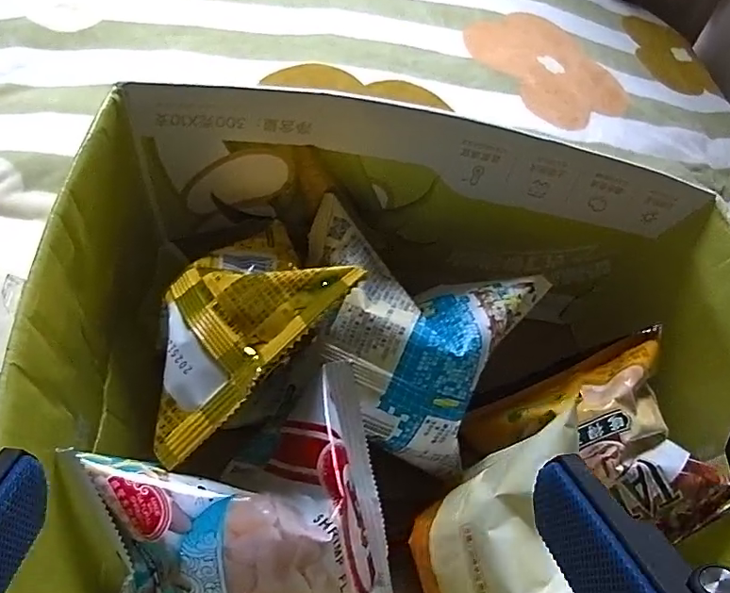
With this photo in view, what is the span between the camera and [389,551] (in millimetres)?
254

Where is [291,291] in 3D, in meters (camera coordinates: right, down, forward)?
(-0.023, -0.002, 0.184)

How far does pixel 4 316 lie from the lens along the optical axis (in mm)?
444

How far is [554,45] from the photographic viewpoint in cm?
90.0

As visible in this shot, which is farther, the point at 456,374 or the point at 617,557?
the point at 456,374

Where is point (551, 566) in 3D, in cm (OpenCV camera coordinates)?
(7.1, 9.8, 18.9)

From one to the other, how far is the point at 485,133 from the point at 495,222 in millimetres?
52

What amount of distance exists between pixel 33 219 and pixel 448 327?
1.499ft

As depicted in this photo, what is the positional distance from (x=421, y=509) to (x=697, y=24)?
4.843 feet

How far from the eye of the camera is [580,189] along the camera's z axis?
27.2 centimetres

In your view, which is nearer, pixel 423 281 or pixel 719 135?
pixel 423 281

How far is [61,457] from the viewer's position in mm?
158

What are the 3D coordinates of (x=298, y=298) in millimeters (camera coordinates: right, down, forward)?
(-21, 1, 183)

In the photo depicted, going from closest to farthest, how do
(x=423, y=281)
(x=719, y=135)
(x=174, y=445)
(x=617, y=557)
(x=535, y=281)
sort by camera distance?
(x=617, y=557), (x=174, y=445), (x=535, y=281), (x=423, y=281), (x=719, y=135)

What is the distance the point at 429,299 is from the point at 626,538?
18.6 centimetres

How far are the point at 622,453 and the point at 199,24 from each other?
0.75m

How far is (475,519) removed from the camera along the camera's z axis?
0.691 ft

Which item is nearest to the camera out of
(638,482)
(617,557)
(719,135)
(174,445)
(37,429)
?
(617,557)

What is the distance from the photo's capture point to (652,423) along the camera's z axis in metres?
0.25

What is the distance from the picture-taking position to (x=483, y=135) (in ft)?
0.82

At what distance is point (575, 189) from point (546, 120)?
22.89 inches

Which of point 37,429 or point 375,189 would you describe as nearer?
point 37,429

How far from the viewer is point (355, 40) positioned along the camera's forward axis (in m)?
0.78
